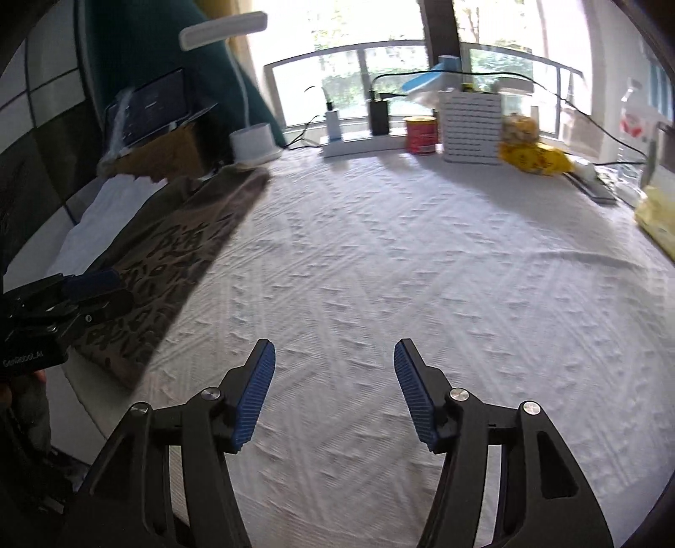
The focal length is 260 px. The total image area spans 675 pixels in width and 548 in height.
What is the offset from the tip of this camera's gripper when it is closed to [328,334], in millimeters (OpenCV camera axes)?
(-5, 1, 32)

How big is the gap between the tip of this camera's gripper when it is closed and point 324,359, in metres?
0.025

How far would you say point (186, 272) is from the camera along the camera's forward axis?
0.235 meters

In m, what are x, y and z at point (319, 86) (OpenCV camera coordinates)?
(-0.111, -1.457, 1.619)

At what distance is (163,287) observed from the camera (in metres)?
0.222

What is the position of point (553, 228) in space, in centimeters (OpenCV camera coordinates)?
(22.0, -4.7, 19.0)

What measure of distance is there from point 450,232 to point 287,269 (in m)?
0.148

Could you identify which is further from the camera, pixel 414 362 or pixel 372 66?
pixel 372 66

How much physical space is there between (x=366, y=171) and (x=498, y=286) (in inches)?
10.17

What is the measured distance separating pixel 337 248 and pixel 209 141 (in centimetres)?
51.9

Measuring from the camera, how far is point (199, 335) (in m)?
0.177

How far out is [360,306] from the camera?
17.3 cm

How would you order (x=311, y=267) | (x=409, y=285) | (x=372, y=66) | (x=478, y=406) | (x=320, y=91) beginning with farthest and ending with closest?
(x=320, y=91)
(x=372, y=66)
(x=311, y=267)
(x=409, y=285)
(x=478, y=406)

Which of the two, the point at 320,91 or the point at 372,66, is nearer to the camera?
the point at 372,66

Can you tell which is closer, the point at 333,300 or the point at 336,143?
the point at 333,300

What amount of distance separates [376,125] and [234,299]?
41.4 cm

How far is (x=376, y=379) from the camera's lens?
13.4 cm

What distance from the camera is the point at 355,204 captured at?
27.8 cm

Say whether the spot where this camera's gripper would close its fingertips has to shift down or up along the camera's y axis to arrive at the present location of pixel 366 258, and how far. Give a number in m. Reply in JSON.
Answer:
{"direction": "up", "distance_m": 0.050}

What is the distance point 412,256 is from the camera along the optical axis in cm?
20.0

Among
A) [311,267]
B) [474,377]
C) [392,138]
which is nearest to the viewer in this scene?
[474,377]

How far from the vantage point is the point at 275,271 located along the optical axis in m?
0.217

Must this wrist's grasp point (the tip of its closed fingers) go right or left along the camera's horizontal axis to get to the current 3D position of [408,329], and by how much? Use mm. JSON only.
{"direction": "right", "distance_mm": 44}

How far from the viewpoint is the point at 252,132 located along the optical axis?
1.589ft

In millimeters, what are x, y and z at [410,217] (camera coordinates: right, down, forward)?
(74, -56, 241)

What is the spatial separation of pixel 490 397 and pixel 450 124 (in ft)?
1.271

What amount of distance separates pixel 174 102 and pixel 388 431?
0.676 meters
